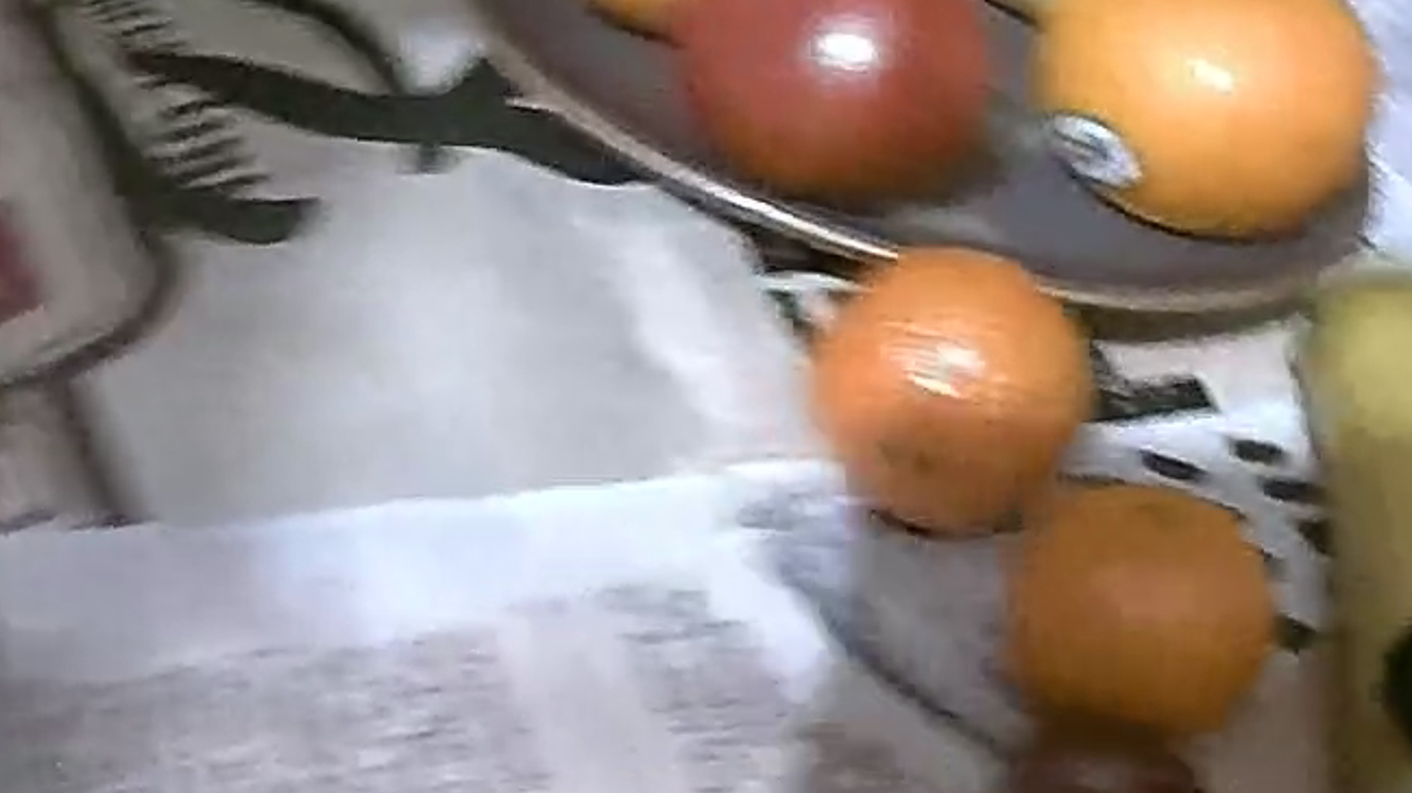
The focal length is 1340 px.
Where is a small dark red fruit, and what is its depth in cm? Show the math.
Location: (831, 55)
Edge pixels: (683, 62), (988, 62)
Apparent size = 988 - 683 = 305 px
True size ≈ 4.7 cm
Depth = focal length × true size / apparent size = 1340 × 4.7 / 305 = 20.6 cm
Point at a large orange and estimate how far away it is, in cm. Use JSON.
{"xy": [1206, 75], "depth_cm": 20.7}
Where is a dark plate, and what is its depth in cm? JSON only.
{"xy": [600, 75], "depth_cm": 21.4}
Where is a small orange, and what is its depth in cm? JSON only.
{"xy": [1131, 595], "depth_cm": 15.2}
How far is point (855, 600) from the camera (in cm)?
17.5
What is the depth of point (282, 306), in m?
0.18
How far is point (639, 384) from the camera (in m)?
0.19
